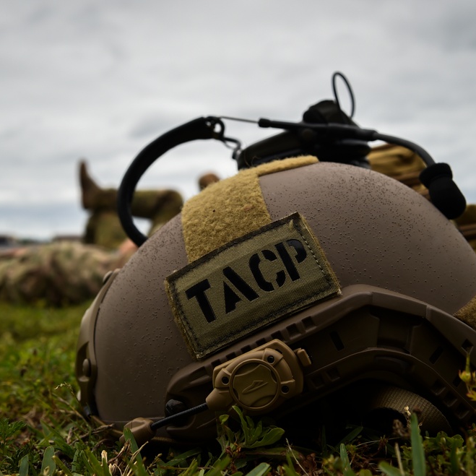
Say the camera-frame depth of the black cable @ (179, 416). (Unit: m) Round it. 0.46
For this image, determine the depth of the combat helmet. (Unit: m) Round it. 0.44
